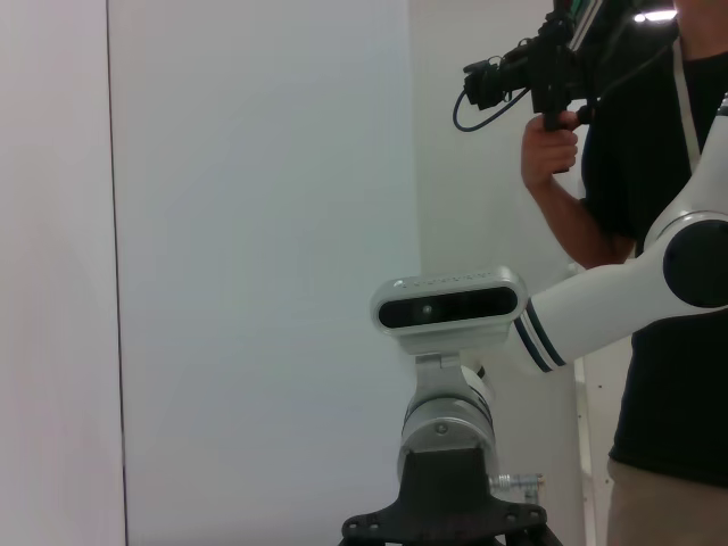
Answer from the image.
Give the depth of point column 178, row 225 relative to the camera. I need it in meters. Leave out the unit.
0.853
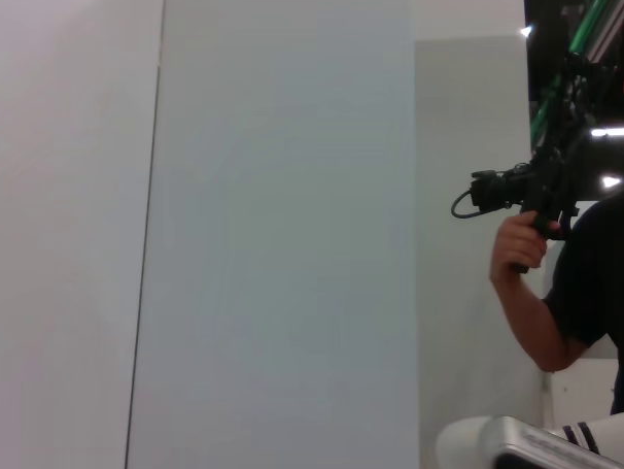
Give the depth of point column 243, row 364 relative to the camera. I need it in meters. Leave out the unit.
0.822
